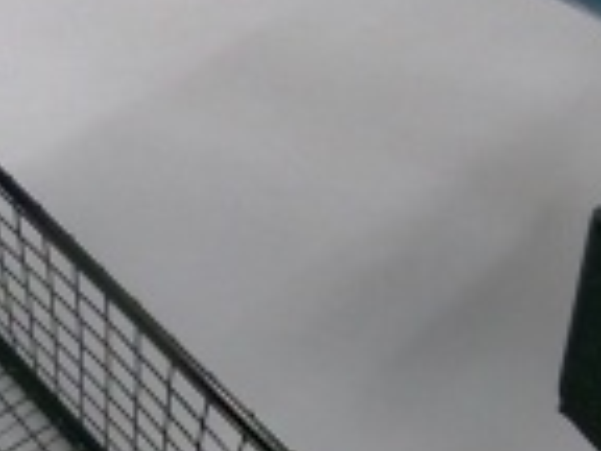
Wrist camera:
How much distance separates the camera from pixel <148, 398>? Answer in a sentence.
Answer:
Pixel <148, 398> is at a depth of 311mm.
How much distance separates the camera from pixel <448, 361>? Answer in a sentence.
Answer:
Pixel <448, 361> is at a depth of 348mm.
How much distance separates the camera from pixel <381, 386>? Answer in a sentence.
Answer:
Pixel <381, 386> is at a depth of 334mm.
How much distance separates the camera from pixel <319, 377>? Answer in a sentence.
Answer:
Pixel <319, 377> is at a depth of 331mm.
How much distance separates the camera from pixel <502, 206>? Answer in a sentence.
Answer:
Pixel <502, 206> is at a depth of 412mm.
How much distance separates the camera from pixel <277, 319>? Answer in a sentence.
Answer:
Pixel <277, 319> is at a depth of 346mm.
